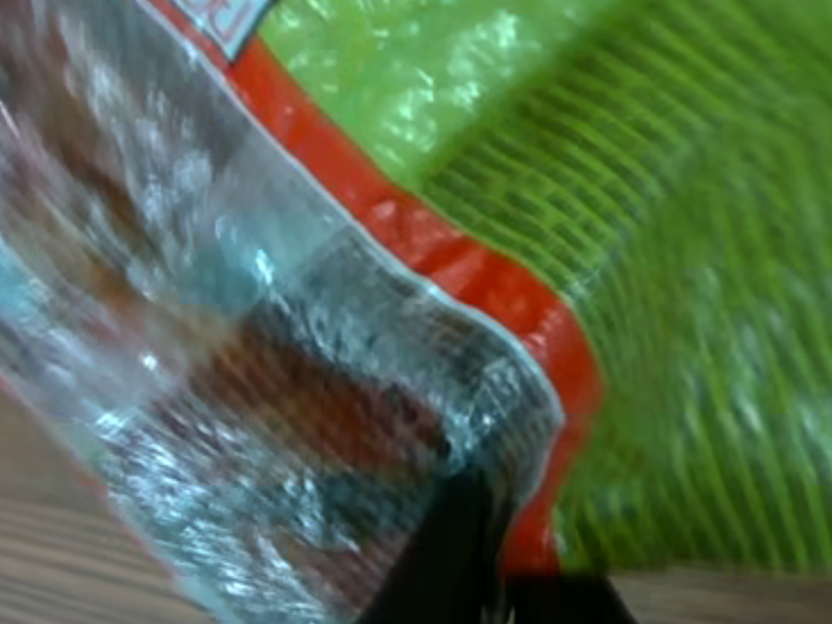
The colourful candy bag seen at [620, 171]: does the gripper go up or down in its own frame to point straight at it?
Up.
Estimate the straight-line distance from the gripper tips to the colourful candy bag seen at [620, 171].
~4.6 cm.
